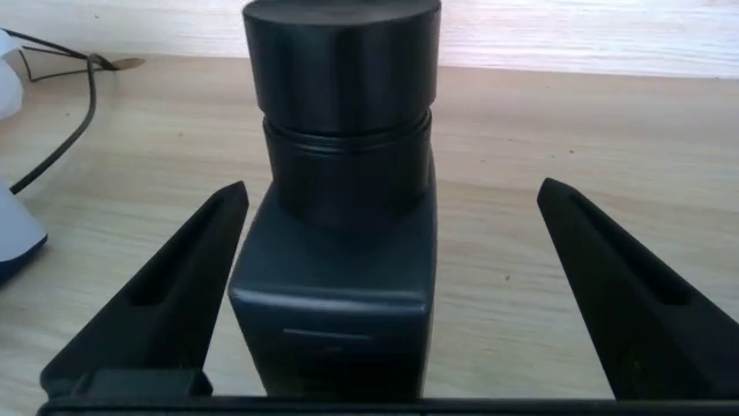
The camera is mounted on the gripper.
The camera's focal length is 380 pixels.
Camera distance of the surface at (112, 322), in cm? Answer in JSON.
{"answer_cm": 7.1}
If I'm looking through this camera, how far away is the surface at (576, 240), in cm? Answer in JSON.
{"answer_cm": 10.2}
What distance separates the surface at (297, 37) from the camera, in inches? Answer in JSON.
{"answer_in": 2.2}
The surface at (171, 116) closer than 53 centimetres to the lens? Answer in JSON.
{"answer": true}
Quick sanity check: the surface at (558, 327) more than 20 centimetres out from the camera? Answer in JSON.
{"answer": false}
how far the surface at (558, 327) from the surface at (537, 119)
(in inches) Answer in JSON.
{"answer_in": 7.9}
